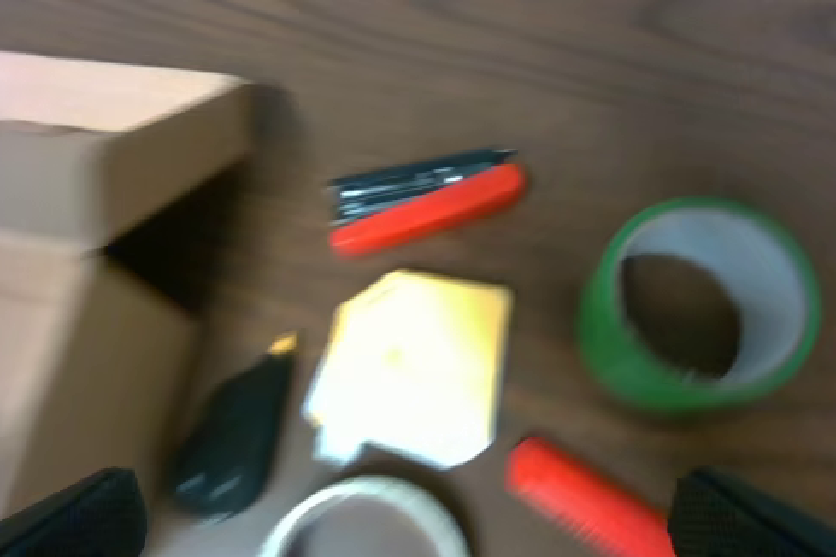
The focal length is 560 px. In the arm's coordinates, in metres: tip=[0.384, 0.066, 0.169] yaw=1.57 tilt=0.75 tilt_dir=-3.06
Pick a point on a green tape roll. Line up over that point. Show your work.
Green tape roll: at (700, 229)
Spot straight below the gripper: (432, 497)
Error right in the image ≈ 0.126 m
Error up in the image ≈ 0.118 m
Image right, in the arm's axes = (cos(yaw), sin(yaw)) = (cos(1.57), sin(1.57)) = (0.001, 1.000)
Image up, in the arm's axes = (-sin(yaw), cos(yaw)) = (-1.000, 0.001)
Move = error right × image right + error up × image up = 0.126 × (0.001, 1.000) + 0.118 × (-1.000, 0.001) = (-0.118, 0.126) m
New position = tip + move = (0.384, 0.066) + (-0.118, 0.126) = (0.266, 0.192) m
Distance to move = √((-0.118)² + 0.126²) = 0.173 m
Lined up before moving (within 0.02 m)? 0.173 ≥ 0.02, so no
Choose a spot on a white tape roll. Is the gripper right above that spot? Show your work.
White tape roll: at (383, 489)
Spot straight below the gripper: (432, 497)
Error right in the image ≈ -0.022 m
Error up in the image ≈ 0.003 m
Image right, in the arm's axes = (cos(yaw), sin(yaw)) = (cos(1.57), sin(1.57)) = (0.001, 1.000)
Image up, in the arm's axes = (-sin(yaw), cos(yaw)) = (-1.000, 0.001)
Move = error right × image right + error up × image up = -0.022 × (0.001, 1.000) + 0.003 × (-1.000, 0.001) = (-0.003, -0.022) m
New position = tip + move = (0.384, 0.066) + (-0.003, -0.022) = (0.381, 0.044) m
Distance to move = √((-0.003)² + (-0.022)²) = 0.022 m
Lined up (within 0.02 m)? 0.022 ≥ 0.02, so no
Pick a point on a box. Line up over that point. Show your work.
Box: at (29, 151)
Spot straight below the gripper: (432, 497)
Error right in the image ≈ -0.209 m
Error up in the image ≈ 0.171 m
Image right, in the arm's axes = (cos(yaw), sin(yaw)) = (cos(1.57), sin(1.57)) = (0.001, 1.000)
Image up, in the arm's axes = (-sin(yaw), cos(yaw)) = (-1.000, 0.001)
Move = error right × image right + error up × image up = -0.209 × (0.001, 1.000) + 0.171 × (-1.000, 0.001) = (-0.171, -0.209) m
New position = tip + move = (0.384, 0.066) + (-0.171, -0.209) = (0.213, -0.143) m
Distance to move = √((-0.171)² + (-0.209)²) = 0.270 m
Lined up before moving (within 0.02 m)? 0.270 ≥ 0.02, so no
